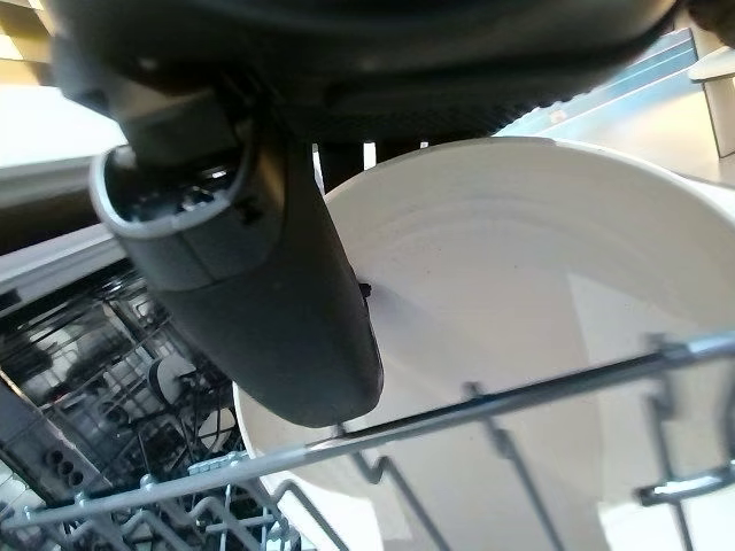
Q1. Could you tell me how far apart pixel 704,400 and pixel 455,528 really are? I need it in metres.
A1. 0.098 m

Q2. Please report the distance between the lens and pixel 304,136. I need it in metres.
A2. 0.060 m

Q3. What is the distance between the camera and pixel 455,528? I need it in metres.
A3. 0.138 m

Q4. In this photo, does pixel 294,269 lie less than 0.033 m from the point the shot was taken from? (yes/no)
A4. no

